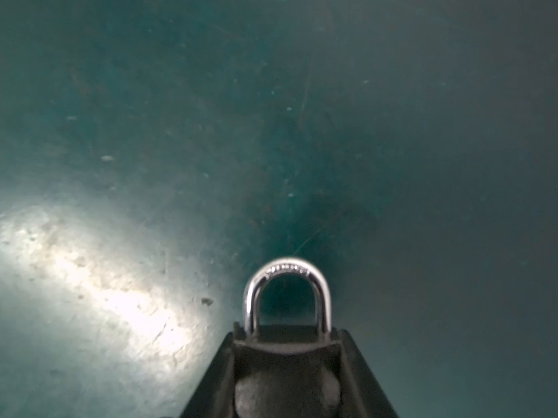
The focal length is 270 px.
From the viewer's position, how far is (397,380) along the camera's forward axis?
121 mm

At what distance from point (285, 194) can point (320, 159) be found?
18 millimetres

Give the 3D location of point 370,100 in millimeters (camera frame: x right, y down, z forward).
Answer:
(35, -38, 99)

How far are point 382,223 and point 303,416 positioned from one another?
0.067 m

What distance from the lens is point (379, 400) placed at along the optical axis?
67 millimetres

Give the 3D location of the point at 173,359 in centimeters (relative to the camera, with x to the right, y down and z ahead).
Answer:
(-4.3, 5.8, 11.7)

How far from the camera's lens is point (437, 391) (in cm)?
12.2

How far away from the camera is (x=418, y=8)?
3.69 inches

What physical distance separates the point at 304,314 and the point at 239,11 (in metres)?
0.111

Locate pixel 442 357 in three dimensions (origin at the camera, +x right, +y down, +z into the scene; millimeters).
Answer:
(71, 60, 119)

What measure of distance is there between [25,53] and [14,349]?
106 mm

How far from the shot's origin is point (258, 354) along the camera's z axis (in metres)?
0.082

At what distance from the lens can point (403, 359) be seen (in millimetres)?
119

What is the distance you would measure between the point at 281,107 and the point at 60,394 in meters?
0.141

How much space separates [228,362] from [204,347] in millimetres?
43

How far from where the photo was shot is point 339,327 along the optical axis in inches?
4.56

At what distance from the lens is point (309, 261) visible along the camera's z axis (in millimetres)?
110

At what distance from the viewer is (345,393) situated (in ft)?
0.255
